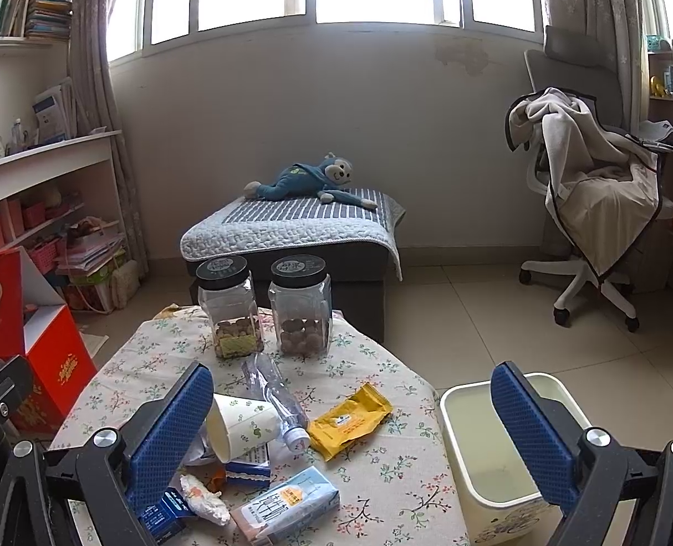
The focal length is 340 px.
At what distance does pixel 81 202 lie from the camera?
1259 millimetres

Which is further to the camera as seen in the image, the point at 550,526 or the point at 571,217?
the point at 571,217

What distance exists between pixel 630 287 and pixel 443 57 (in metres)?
1.311

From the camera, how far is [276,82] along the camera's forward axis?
3.958ft

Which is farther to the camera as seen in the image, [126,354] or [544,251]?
[544,251]

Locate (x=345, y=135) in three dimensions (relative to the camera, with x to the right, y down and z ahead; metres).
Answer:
(0.033, -0.549, 1.296)

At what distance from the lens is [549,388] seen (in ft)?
1.566

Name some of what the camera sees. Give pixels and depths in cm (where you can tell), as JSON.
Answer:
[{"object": "yellow packet", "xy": [351, 420], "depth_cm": 45.0}, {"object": "crushed plastic bottle", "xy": [274, 389], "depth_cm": 45.5}, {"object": "office chair", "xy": [577, 84], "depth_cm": 99.5}, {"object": "cream bin", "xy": [498, 458]}]

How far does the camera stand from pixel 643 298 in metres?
1.089

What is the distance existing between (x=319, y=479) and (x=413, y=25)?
147.7 cm

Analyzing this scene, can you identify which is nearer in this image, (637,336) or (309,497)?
(309,497)

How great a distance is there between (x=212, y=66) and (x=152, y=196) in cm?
65.3

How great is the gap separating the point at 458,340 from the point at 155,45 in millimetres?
1708

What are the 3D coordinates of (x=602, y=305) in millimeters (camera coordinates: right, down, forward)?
(1092, 136, 1095)

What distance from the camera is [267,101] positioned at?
4.065 ft

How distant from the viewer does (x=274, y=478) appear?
0.372 m

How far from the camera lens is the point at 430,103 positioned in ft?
4.014

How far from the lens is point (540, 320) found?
106.6cm
